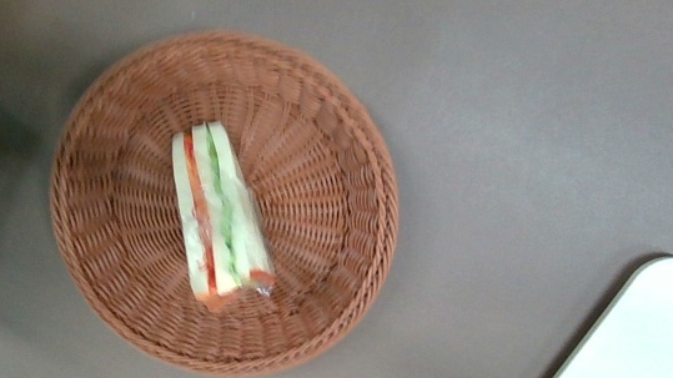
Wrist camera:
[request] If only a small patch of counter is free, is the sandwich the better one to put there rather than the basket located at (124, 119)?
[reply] yes
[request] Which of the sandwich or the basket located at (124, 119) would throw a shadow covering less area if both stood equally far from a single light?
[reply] the sandwich
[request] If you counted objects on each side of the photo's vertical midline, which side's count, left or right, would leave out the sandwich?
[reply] right
